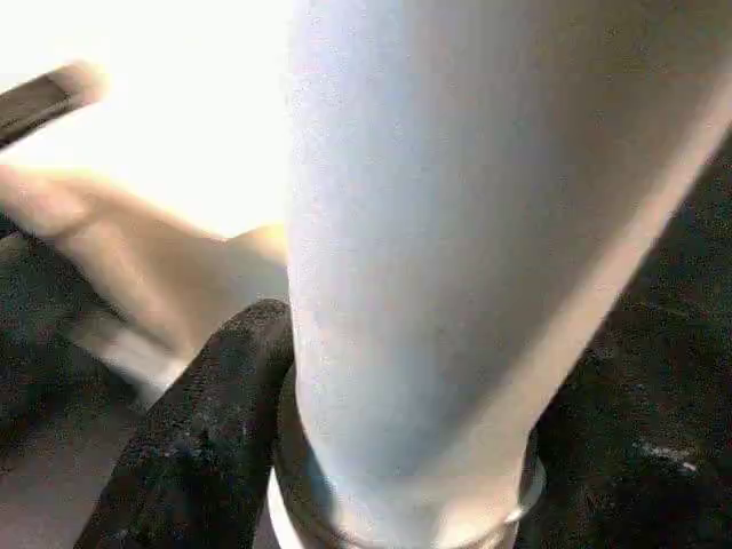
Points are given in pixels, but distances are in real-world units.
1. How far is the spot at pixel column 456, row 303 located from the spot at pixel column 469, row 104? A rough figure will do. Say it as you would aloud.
Two centimetres.
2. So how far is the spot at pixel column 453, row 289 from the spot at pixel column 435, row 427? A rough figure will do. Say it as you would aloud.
Two centimetres.
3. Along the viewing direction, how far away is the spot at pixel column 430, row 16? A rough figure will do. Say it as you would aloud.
Four centimetres.
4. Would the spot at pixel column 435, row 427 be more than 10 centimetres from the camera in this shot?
No.
